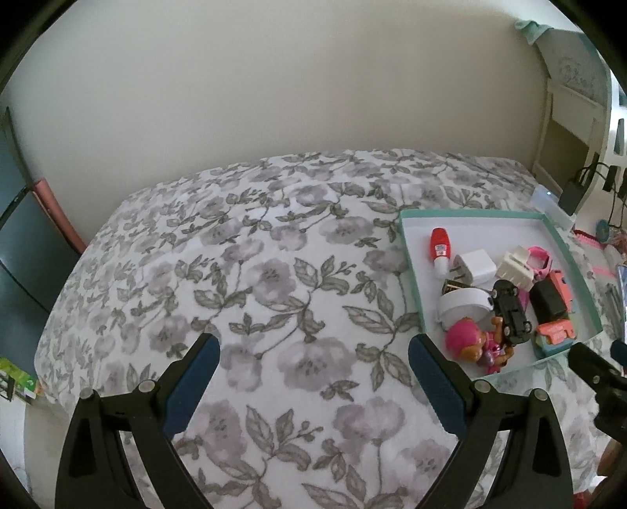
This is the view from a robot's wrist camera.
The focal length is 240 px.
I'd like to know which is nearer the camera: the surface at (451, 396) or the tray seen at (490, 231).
the surface at (451, 396)
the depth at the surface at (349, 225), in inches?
13.7in
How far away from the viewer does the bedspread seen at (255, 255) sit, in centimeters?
34.2cm
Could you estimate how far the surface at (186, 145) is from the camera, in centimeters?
56.3cm
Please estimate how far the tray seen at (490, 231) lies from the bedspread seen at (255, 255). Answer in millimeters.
360mm
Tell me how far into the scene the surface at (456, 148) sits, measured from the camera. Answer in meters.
0.478m
